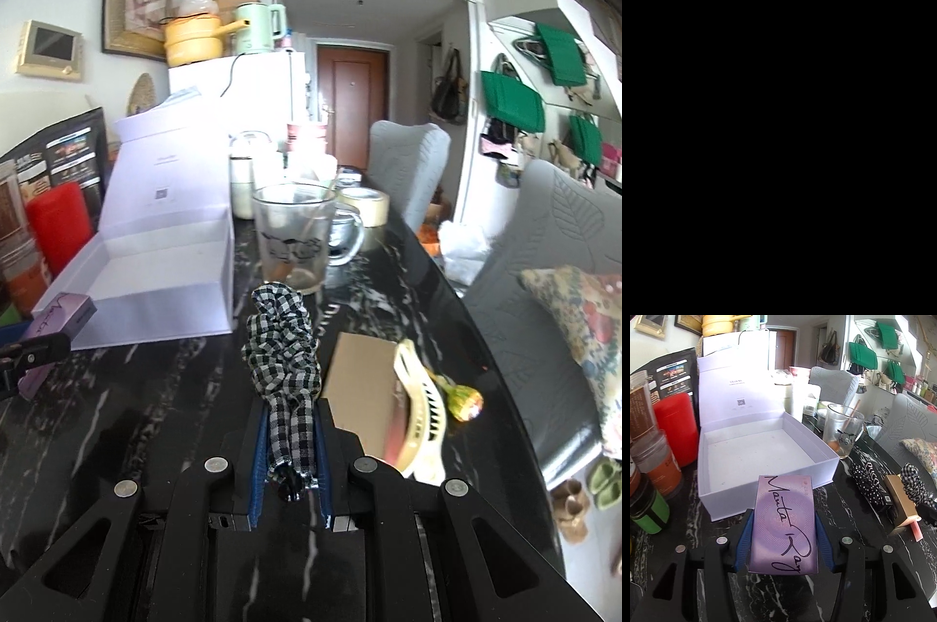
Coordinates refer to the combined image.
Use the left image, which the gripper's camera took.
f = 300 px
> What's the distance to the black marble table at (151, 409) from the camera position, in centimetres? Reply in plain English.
Along the camera's viewing axis, the black marble table at (151, 409) is 20.8 centimetres out.
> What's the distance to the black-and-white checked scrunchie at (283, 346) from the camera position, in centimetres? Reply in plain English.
Along the camera's viewing axis, the black-and-white checked scrunchie at (283, 346) is 13.0 centimetres out.
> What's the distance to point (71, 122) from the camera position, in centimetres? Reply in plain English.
Along the camera's viewing axis, point (71, 122) is 32.2 centimetres out.
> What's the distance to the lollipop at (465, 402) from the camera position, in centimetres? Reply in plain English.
Along the camera's viewing axis, the lollipop at (465, 402) is 19.4 centimetres out.
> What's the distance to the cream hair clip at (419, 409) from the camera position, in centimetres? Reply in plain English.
Along the camera's viewing axis, the cream hair clip at (419, 409) is 19.1 centimetres out.
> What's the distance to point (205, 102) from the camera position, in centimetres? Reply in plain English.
Along the camera's viewing axis, point (205, 102) is 43.5 centimetres out.
